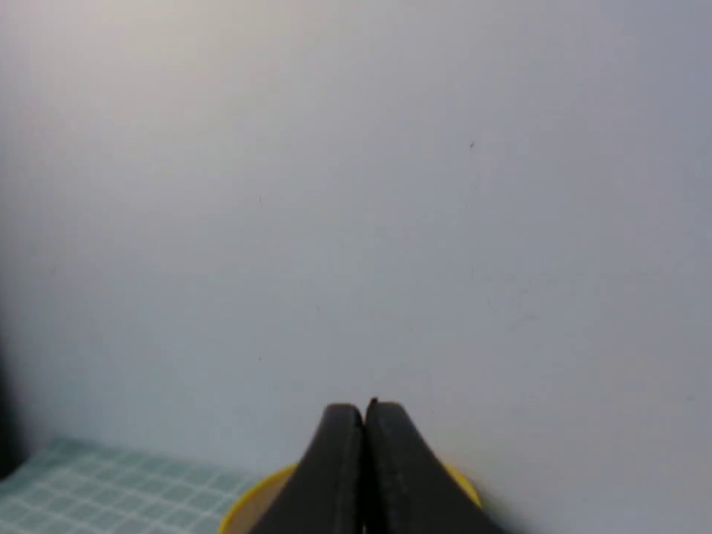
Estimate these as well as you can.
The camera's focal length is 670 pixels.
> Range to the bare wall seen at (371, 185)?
487 mm
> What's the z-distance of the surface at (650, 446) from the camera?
446 mm
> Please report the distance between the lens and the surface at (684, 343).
418 mm
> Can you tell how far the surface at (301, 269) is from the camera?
539 mm
